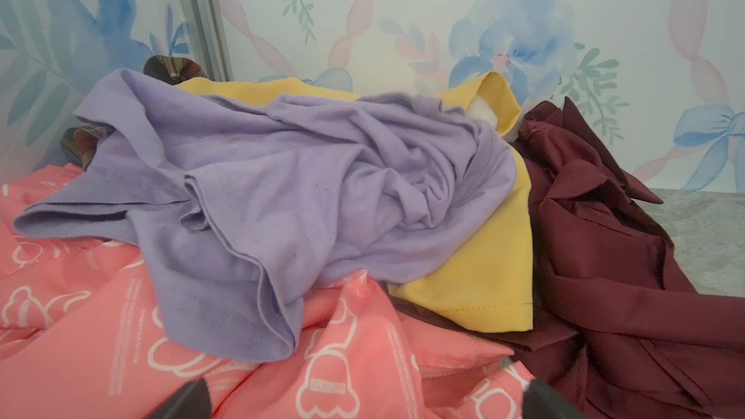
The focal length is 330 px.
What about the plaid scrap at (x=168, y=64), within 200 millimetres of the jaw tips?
No
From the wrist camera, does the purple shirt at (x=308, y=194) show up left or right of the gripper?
Left
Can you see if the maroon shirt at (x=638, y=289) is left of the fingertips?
No
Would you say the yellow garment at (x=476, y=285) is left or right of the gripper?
Right
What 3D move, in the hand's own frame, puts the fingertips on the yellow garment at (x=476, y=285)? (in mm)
Right by 77 millimetres / down by 55 millimetres / forward by 113 millimetres
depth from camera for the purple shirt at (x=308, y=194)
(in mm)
228 millimetres
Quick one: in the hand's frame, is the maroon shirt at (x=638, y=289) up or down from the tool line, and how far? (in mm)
Down by 43 millimetres
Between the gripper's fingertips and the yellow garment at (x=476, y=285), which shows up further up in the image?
The yellow garment at (x=476, y=285)
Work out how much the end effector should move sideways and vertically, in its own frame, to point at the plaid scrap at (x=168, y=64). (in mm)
Left by 187 millimetres / up by 62 millimetres
